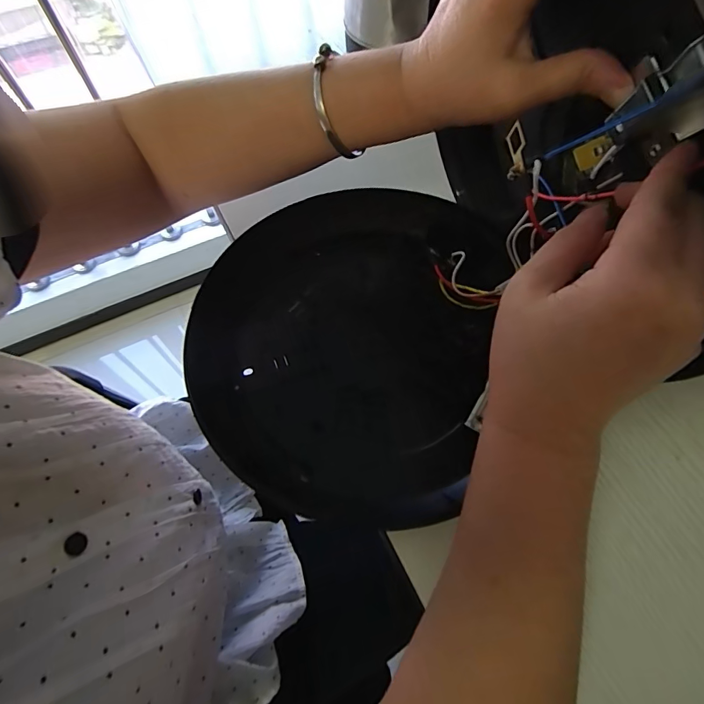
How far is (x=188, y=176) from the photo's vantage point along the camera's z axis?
0.288 metres

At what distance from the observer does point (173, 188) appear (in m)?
0.292

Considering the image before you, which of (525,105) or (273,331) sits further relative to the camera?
(273,331)

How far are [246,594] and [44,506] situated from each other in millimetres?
255

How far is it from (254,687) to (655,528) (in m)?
0.342

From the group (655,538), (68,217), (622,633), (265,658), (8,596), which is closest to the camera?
(8,596)

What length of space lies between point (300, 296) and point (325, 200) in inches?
3.22

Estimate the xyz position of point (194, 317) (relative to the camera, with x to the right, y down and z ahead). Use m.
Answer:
(-0.108, -0.024, 0.282)

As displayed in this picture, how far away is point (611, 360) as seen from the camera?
0.498 feet

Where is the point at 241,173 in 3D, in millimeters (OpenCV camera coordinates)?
(-79, -126, 290)

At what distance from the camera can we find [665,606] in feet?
0.774

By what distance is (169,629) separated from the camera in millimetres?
222

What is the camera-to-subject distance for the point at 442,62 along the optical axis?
204mm

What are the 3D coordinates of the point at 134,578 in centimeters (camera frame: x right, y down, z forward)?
(-12.0, 12.4, 22.4)

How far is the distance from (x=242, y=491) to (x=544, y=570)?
1.308ft

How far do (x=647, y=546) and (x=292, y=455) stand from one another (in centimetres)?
23.0

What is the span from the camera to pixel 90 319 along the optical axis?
119.8cm

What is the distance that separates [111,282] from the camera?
113.9 cm

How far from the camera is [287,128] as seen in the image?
26.5 centimetres

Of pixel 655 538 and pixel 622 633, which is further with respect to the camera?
pixel 655 538

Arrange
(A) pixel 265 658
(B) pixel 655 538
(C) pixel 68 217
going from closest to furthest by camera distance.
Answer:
(B) pixel 655 538 < (C) pixel 68 217 < (A) pixel 265 658

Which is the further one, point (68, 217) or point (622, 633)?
point (68, 217)

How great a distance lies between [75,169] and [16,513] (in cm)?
21.0
